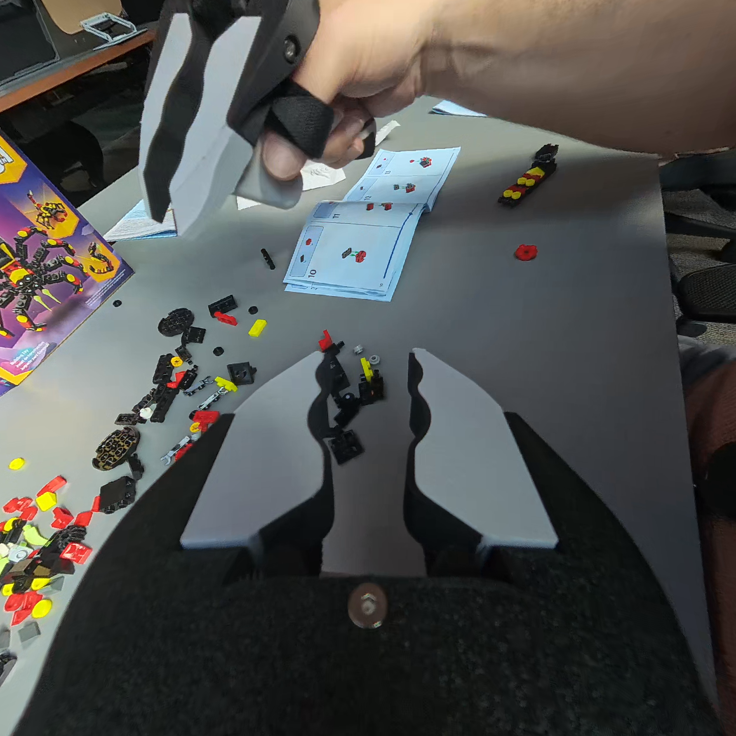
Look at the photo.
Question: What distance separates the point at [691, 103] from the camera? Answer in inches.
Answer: I'd estimate 8.2 in.

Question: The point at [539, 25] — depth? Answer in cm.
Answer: That's 18.6 cm.

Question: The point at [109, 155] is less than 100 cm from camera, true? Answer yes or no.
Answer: No

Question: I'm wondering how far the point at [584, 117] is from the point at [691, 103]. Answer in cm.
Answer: Roughly 5.9 cm.

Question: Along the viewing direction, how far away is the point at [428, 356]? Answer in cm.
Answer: Looks like 11.8 cm.

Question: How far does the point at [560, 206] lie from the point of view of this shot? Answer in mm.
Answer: About 298 mm.

